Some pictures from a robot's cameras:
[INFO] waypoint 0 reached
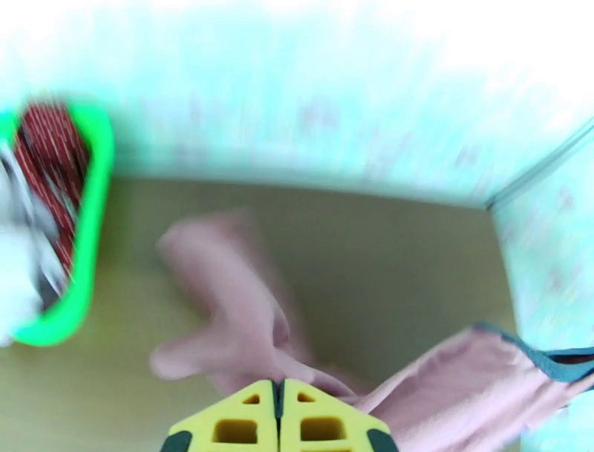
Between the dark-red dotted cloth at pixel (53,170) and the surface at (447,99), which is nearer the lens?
dark-red dotted cloth at pixel (53,170)

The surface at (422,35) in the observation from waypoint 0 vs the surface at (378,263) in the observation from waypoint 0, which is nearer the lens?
surface at (422,35) in the observation from waypoint 0

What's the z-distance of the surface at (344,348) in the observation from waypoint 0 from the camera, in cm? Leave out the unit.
39.0

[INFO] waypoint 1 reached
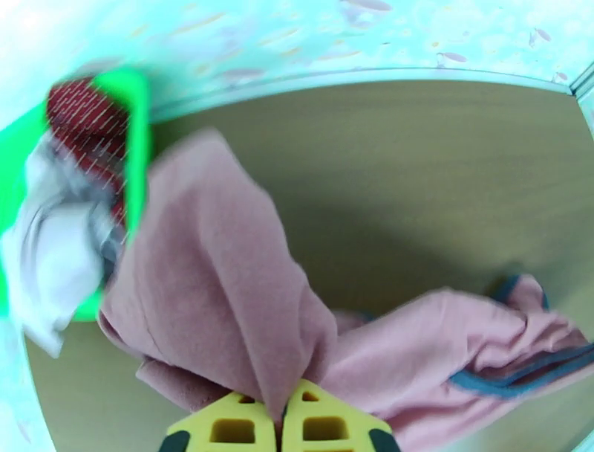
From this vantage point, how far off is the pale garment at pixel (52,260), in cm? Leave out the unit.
24.0

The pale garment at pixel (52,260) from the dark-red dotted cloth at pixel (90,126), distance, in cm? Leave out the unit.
15.5

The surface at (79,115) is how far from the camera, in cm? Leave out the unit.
27.4

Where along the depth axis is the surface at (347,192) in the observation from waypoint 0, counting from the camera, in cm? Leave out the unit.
49.1

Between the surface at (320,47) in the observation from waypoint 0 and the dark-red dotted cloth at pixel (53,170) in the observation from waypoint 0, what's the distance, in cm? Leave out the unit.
33.0

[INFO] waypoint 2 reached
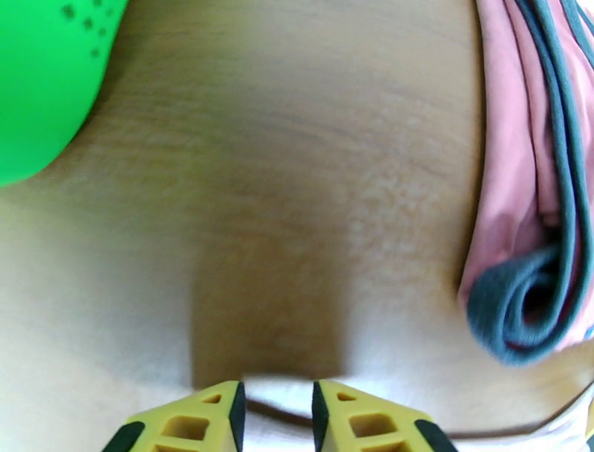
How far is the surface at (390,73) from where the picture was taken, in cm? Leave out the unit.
8.9

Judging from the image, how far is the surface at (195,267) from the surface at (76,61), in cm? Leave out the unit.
7.1

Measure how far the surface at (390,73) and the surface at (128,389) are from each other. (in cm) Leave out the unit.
14.4

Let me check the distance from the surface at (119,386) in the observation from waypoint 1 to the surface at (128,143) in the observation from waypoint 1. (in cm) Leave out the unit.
30.1

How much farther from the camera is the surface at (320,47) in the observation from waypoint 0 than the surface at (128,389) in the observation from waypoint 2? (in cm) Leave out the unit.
19.1

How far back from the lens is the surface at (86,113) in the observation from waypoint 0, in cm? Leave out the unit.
29.2

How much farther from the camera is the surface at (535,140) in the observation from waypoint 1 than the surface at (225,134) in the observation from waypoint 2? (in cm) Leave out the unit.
24.9

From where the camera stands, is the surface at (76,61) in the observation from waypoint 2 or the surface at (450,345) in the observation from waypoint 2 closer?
surface at (76,61) in the observation from waypoint 2

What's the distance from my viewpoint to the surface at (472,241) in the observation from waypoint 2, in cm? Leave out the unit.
9.5

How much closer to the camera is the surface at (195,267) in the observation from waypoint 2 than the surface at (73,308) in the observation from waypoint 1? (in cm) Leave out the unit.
15.1

